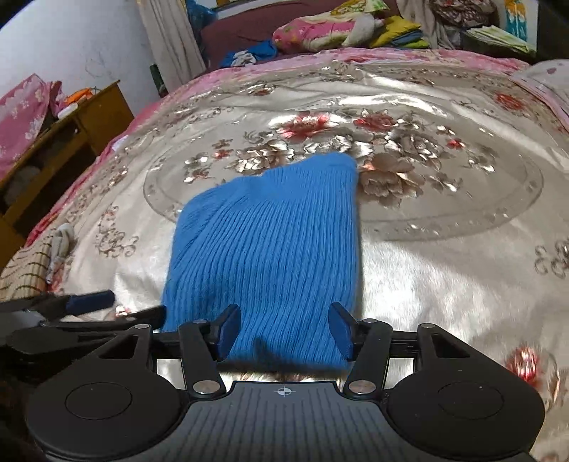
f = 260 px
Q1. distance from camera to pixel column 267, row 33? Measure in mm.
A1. 1562 millimeters

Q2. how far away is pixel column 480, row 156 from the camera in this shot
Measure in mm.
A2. 310 millimeters

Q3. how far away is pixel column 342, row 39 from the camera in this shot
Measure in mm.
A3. 1178 millimeters

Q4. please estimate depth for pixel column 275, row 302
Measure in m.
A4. 0.196 meters

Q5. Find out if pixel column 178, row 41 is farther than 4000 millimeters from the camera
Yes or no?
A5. no

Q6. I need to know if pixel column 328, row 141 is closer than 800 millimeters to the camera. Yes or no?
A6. yes

